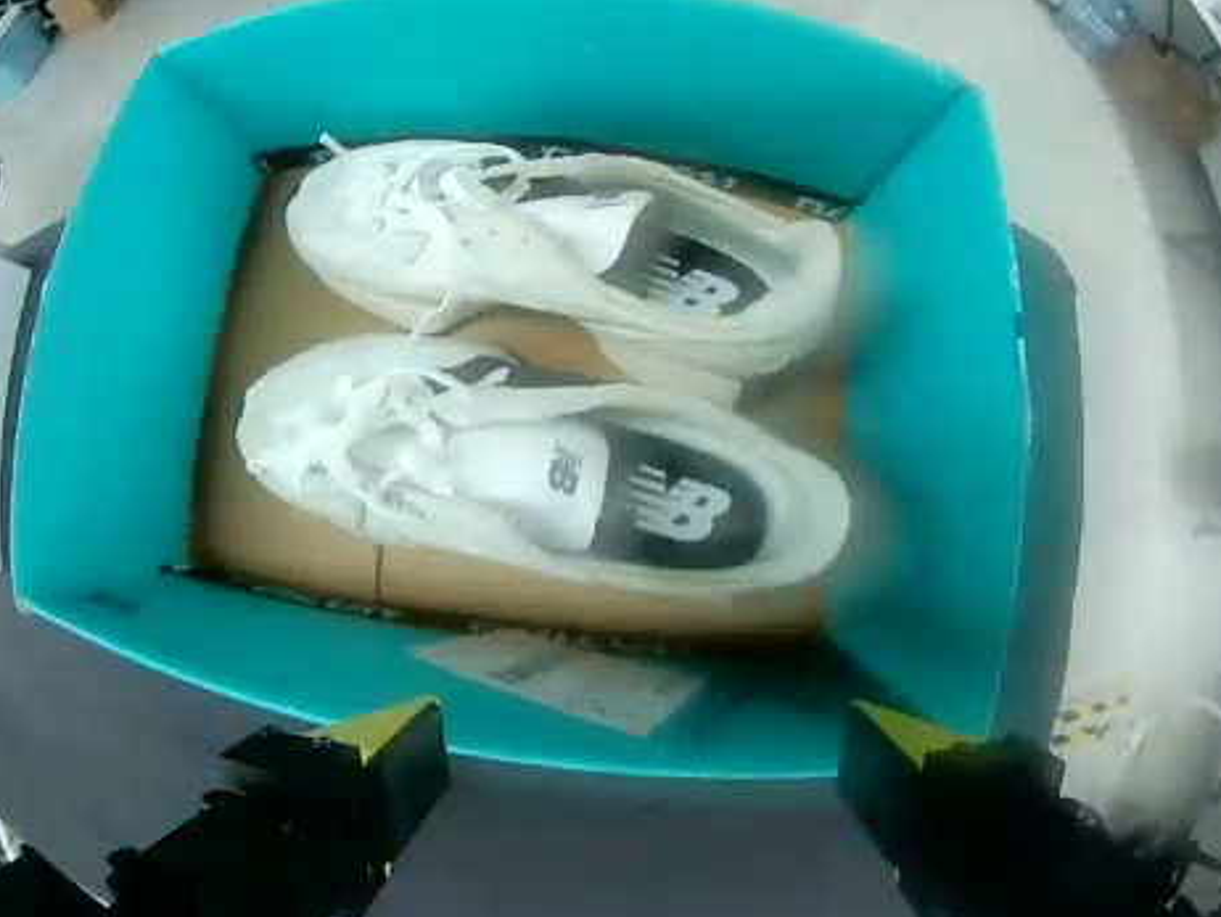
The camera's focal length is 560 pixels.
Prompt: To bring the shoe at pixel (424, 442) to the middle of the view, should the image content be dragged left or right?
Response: right

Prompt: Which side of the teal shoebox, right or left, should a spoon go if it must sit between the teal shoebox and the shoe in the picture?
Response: left

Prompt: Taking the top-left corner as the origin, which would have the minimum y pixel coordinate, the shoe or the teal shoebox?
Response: the teal shoebox

